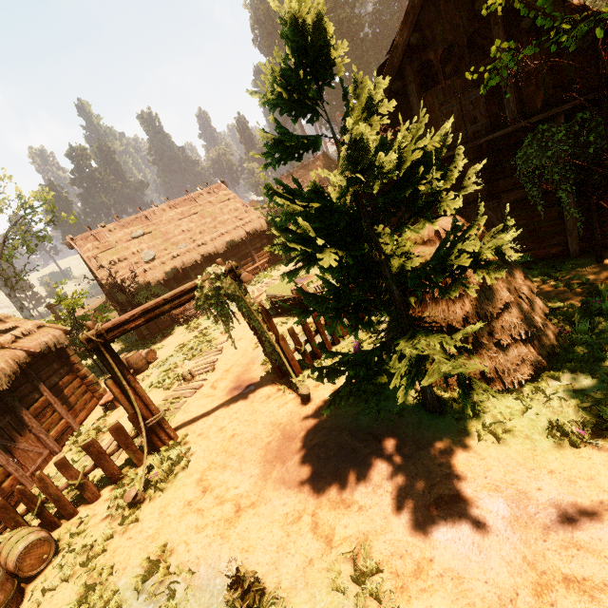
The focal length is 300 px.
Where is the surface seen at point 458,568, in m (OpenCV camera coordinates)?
(1.98, 3.39, 3.90)

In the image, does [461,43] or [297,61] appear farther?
[461,43]

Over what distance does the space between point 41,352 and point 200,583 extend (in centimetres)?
1019

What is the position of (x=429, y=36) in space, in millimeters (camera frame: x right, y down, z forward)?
(3212, -6824, 7758)

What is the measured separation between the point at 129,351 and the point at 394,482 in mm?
18796

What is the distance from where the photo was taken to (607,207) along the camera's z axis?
681 cm

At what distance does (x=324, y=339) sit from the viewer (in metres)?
8.89

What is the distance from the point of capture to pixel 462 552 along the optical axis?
4012 millimetres

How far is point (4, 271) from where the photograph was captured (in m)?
22.9

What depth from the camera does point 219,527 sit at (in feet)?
17.8

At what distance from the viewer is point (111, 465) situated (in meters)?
7.54

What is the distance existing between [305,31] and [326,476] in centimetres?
644

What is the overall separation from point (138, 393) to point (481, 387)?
25.0 ft

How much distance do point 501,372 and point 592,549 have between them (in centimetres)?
259

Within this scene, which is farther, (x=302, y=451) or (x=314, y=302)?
(x=302, y=451)

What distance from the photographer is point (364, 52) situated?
54.8 m

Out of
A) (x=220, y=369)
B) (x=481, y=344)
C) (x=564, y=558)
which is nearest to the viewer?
(x=564, y=558)

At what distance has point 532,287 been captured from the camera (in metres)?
5.92

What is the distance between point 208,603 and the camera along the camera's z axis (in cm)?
436

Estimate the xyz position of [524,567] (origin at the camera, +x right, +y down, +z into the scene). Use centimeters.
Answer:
(266, 317, 365)

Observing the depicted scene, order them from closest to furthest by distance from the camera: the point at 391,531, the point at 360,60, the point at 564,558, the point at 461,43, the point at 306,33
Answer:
the point at 306,33 → the point at 564,558 → the point at 391,531 → the point at 461,43 → the point at 360,60

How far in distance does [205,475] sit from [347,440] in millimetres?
3340

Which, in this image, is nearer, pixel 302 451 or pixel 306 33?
pixel 306 33
